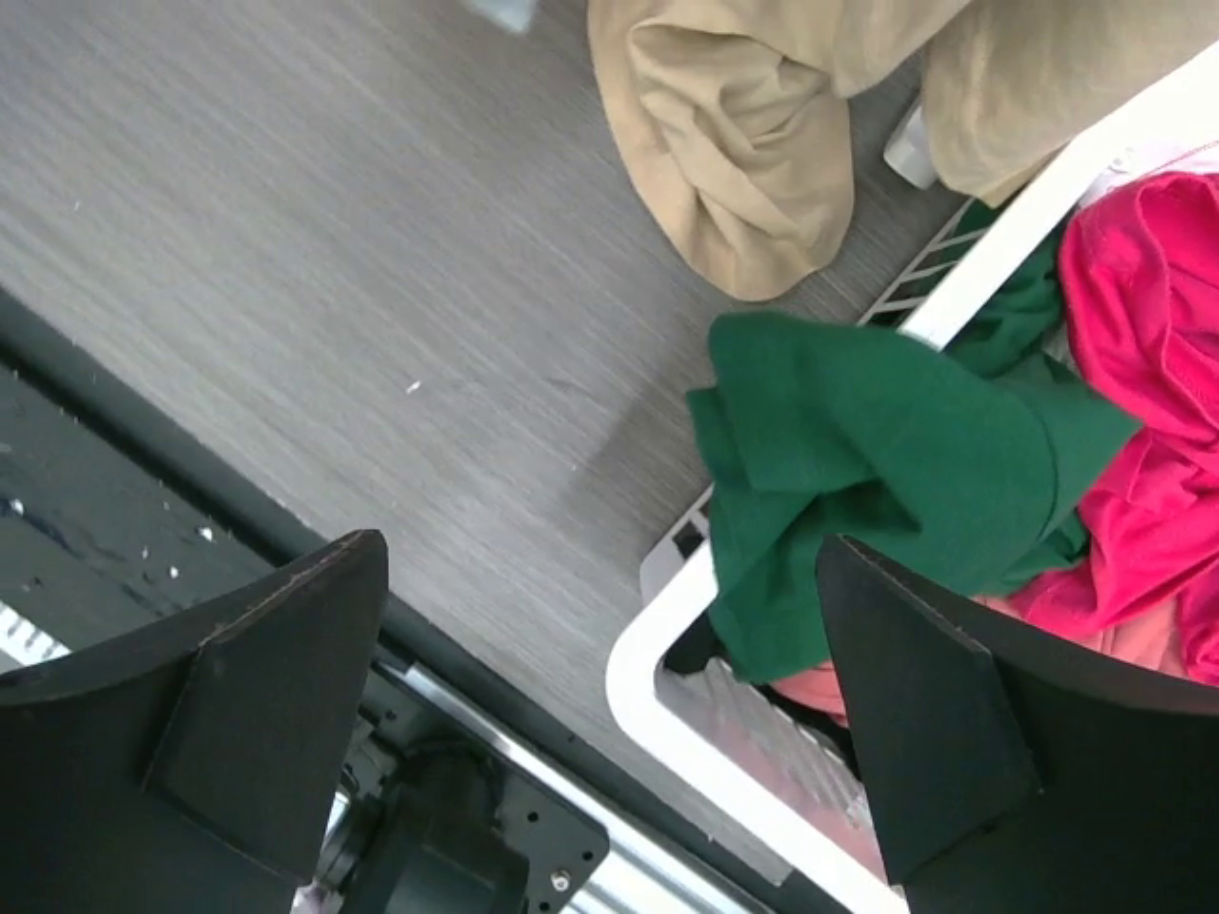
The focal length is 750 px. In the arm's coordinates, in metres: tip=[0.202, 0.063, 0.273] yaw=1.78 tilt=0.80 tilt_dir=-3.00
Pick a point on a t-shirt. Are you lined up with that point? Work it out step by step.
T-shirt: pixel (1162, 343)
Where the gripper would land if lowered straight down: (577, 450)
Error right in the image ≈ 0.202 m
Error up in the image ≈ 0.049 m
Image right, in the arm's axes = (cos(yaw), sin(yaw)) = (cos(1.78), sin(1.78)) = (-0.208, 0.978)
Image up, in the arm's axes = (-sin(yaw), cos(yaw)) = (-0.978, -0.208)
Move = error right * image right + error up * image up = 0.202 * (-0.208, 0.978) + 0.049 * (-0.978, -0.208) = (-0.090, 0.187) m
Target = tip + move = (0.202, 0.063) + (-0.090, 0.187) = (0.112, 0.250) m
Length of the move = sqrt((-0.090)^2 + 0.187^2) = 0.208 m
Lined up (within 0.02 m)? 0.208 >= 0.02, so no
